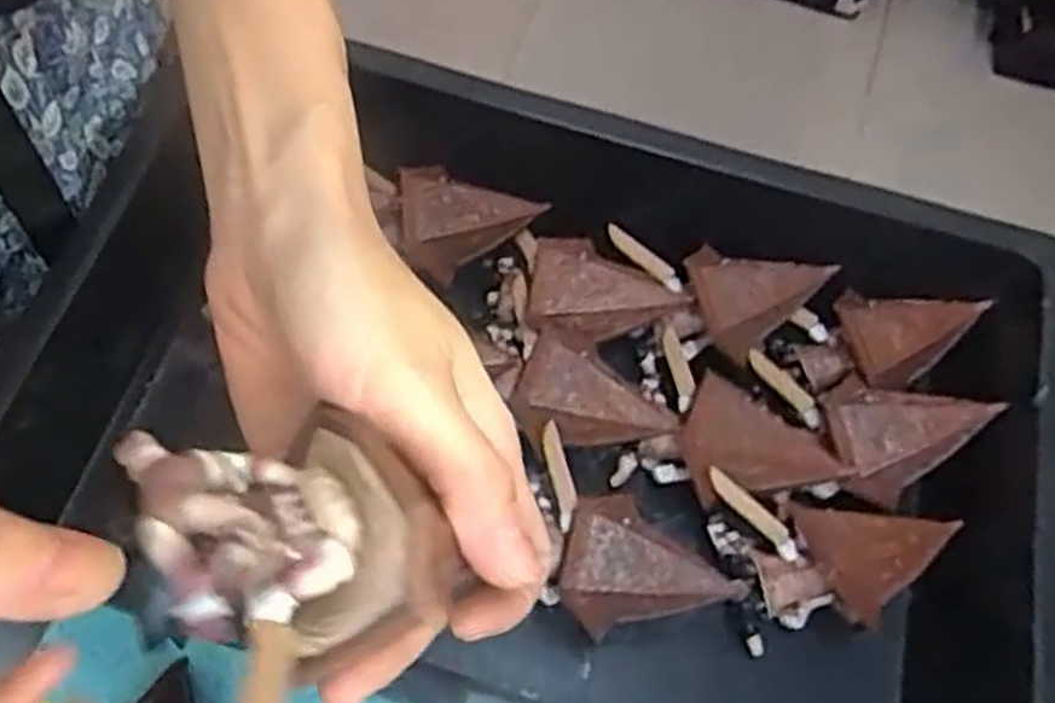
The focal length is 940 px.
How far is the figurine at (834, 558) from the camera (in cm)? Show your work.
Endpoints: (708, 477), (957, 533)
True size ≈ 12.2 cm
Size in the image = sqrt((957 - 708)^2 + (533 - 477)^2) = 255 px
Depth = focal length * true size / size in the image = 940 * 12.2 / 255 = 45.0 cm
